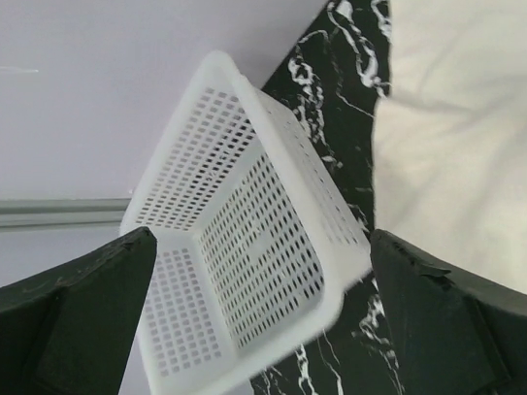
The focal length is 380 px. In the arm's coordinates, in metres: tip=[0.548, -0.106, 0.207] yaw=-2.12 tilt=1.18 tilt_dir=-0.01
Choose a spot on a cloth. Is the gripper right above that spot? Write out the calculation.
Cloth: at (476, 131)
Where the gripper would land: (466, 226)
Offset right in the picture ~ 0.008 m
Offset up in the picture ~ 0.068 m
Picture right, in the arm's axes = (cos(yaw), sin(yaw)) = (cos(-2.12), sin(-2.12)) = (-0.522, -0.853)
Picture up, in the arm's axes = (-sin(yaw), cos(yaw)) = (0.853, -0.522)
Move = offset right * picture right + offset up * picture up = 0.008 * (-0.522, -0.853) + 0.068 * (0.853, -0.522) = (0.054, -0.042) m
New position = tip + move = (0.548, -0.106) + (0.054, -0.042) = (0.602, -0.148) m
Distance to move = sqrt(0.054**2 + (-0.042)**2) = 0.068 m
Lined up (within 0.02 m)? 0.068 >= 0.02, so no
